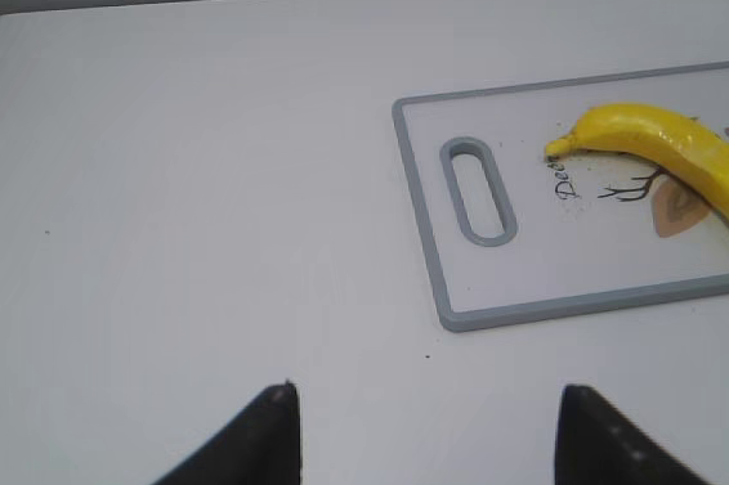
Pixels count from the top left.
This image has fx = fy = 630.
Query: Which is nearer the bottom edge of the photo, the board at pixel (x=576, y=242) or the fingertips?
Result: the fingertips
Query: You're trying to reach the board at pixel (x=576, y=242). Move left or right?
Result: right
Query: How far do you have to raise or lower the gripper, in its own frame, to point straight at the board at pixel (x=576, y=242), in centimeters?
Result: down: 6.3
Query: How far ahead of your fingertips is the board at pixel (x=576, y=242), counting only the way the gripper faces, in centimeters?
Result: 30.8
